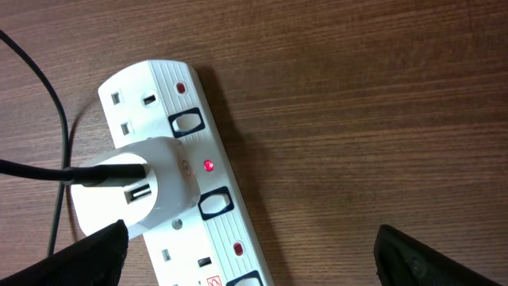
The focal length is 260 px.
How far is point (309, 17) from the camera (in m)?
0.173
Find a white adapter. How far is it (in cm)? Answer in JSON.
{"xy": [145, 202], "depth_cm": 12.8}
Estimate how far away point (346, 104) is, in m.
0.166
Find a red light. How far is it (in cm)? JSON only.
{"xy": [209, 164], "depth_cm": 16.5}
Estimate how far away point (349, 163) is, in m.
0.164
